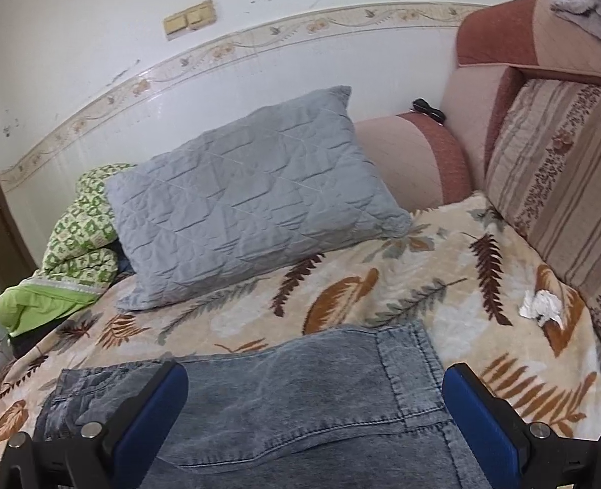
What depth would a depth sensor at the camera report for the stitched hem at [400, 365] (centimeters)? -> 33.6
I need to know: is the crumpled tissue at [541, 306] over 10 cm from the camera? Yes or no? -> Yes
Ranking pixel [300, 460] and pixel [444, 43] by distance from the camera, which comes out farther? -> pixel [444, 43]
What distance separates pixel [48, 254] from the camera (centimeters)? -> 64.7
